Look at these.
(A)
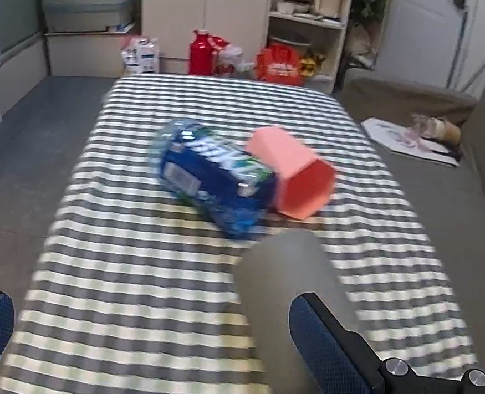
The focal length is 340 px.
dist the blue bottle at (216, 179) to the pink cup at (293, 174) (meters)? 0.07
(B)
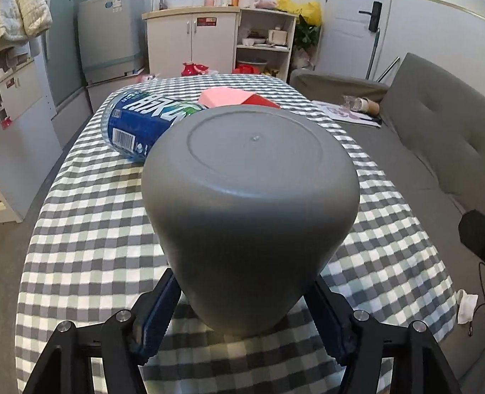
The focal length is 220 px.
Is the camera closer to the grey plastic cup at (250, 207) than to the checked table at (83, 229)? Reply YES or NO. YES
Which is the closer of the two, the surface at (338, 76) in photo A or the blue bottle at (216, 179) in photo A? blue bottle at (216, 179) in photo A
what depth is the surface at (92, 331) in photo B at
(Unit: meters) 0.06
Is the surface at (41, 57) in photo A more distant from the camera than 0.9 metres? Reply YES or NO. YES
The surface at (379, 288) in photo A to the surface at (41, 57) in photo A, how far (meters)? 2.04
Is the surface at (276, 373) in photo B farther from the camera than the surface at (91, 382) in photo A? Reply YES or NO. NO
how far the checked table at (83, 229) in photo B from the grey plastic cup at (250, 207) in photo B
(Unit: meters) 0.17
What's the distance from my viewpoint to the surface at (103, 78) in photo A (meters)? 1.80
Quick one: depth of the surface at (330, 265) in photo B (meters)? 0.14
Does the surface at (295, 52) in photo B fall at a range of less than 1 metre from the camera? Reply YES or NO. NO
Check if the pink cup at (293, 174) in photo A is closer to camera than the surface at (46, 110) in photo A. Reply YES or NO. YES
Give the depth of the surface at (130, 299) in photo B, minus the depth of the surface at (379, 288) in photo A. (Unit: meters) -0.17
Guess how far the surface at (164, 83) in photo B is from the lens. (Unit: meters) 0.40
